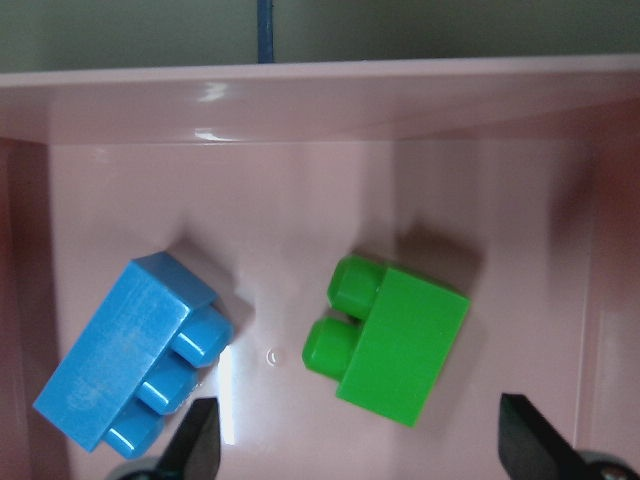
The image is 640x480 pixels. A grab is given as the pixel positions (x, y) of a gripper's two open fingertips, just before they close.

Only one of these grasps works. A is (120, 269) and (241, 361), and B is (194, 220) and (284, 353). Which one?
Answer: A

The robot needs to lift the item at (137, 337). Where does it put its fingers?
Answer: [[93, 308], [213, 402]]

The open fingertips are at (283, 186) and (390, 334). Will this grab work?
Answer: No

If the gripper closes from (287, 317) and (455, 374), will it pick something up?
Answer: Yes

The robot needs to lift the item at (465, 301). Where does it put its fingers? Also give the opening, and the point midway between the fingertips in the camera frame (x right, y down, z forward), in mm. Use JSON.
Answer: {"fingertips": [[302, 291], [457, 356]], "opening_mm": 81, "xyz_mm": [26, 42, 224]}

